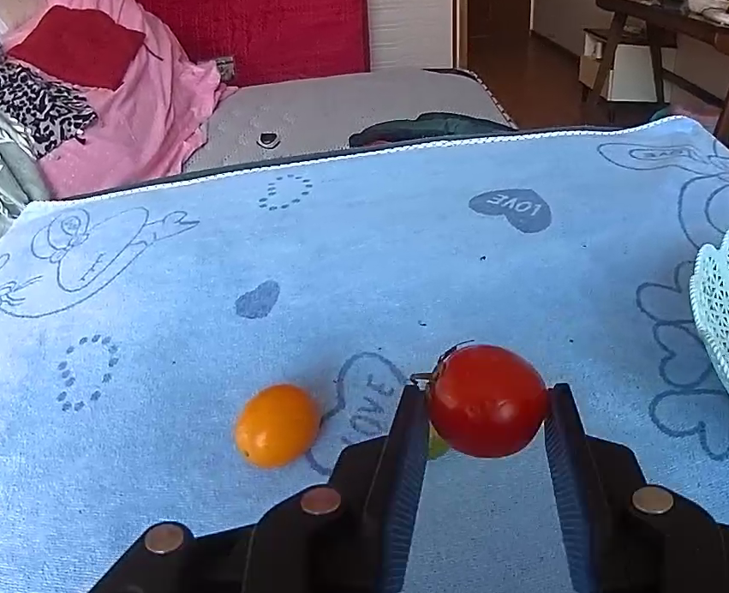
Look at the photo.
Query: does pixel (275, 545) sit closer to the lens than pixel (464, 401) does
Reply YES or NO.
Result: YES
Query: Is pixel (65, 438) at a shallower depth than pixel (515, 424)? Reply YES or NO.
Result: NO
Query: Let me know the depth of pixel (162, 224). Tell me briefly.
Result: 45.6 centimeters or so.
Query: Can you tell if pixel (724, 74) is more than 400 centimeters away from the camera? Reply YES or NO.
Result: NO
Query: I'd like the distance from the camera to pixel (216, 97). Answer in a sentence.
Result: That's 199.0 centimeters.
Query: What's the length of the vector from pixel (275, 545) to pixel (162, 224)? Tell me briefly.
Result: roughly 43.2 centimeters
